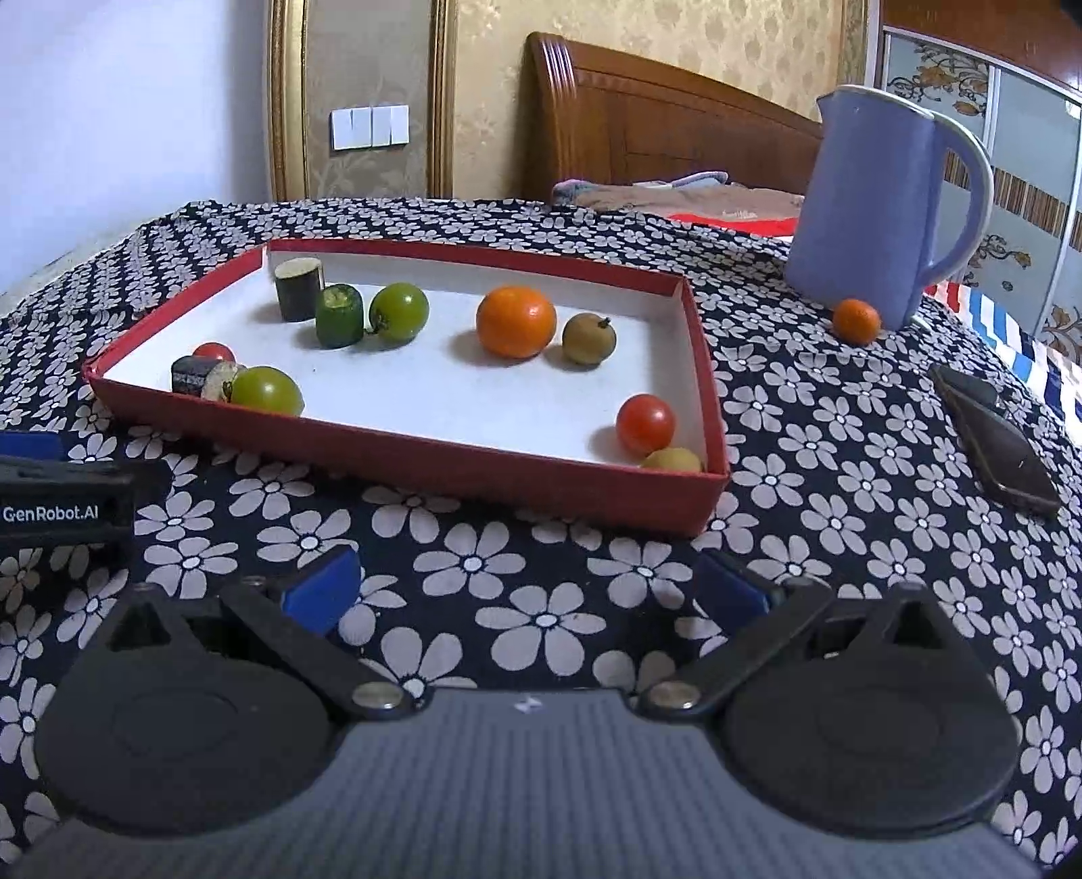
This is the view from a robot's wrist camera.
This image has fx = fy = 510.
Q: Given that the blue jug won't move, must the green tomato at pixel (396,312) go left or right to reach it?
A: Right
Q: Tell me whether the green tomato at pixel (396,312) is left or right of the wooden headboard at pixel (617,117) in the image.
A: Left
Q: which direction does the small orange at pixel (516,318) need to be dragged to reach the blue jug, right or left?
A: Right
Q: Along the camera's depth axis, is the wooden headboard at pixel (617,117) farther or closer than the red tomato at pixel (644,419)?
A: Farther
Q: To get to the blue jug, must the red tomato at pixel (644,419) move right or left in the picture?
A: Right
Q: Considering only width, is the small orange at pixel (516,318) too wide to pass between fingers opened to 2 cm? Answer yes or no.
A: Yes
Q: Going by the picture alone, is the wooden headboard at pixel (617,117) up or down from the red tomato at pixel (644,419)? One word.
A: Up
Q: For the wooden headboard at pixel (617,117) to reach the small orange at pixel (516,318), which depth direction relative to the camera is needed: farther or closer?
A: Closer
